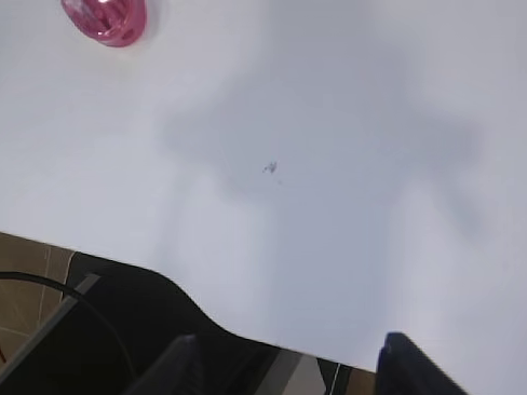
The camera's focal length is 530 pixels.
How much left-right adjustment before the fingers are lined up with the pink sharpener? Tell me briefly.
Probably 8.9 centimeters left.
How far forward until the jaws are level with the pink sharpener? Tell me briefly.
I'd say 20.3 centimeters.
Teleop check: in the wrist view, should I jog up or down to line up with the pink sharpener, and how far? Tell me briefly.
The pink sharpener is 6.2 centimeters up.
